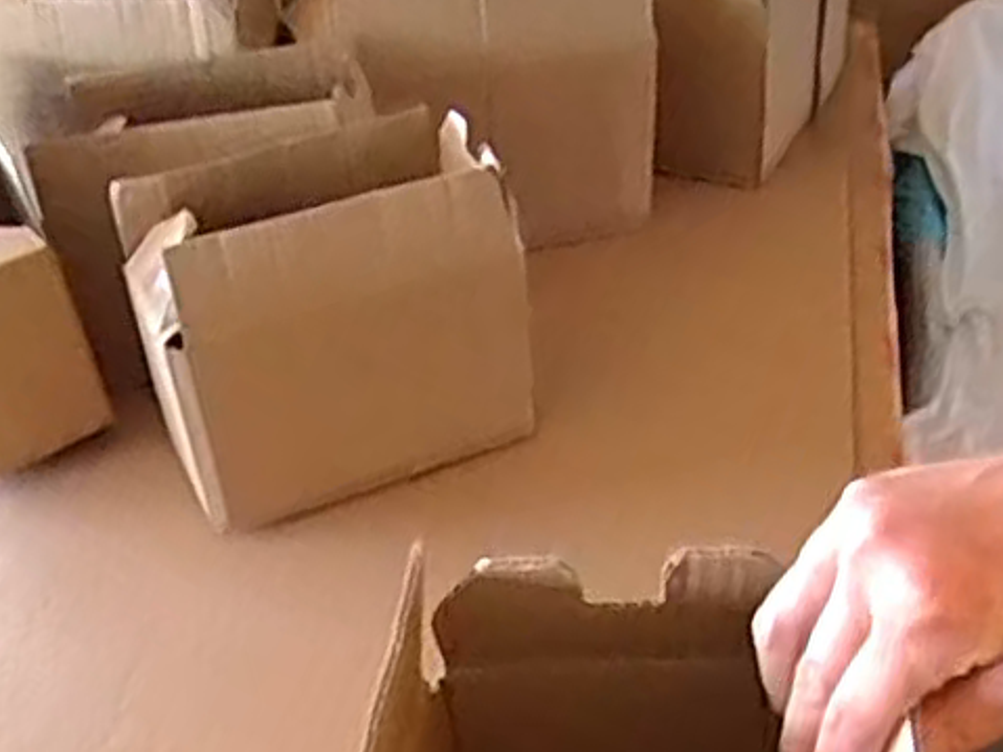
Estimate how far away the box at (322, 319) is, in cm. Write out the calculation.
Opposite edges: (144, 360), (526, 266)
True size ≈ 22.7 cm
Size in the image = sqrt((526 - 144)^2 + (360 - 266)^2) = 393 px
Focal length ≈ 1230 px
Distance from the camera = focal length * true size / size in the image = 1230 * 22.7 / 393 = 71.0 cm
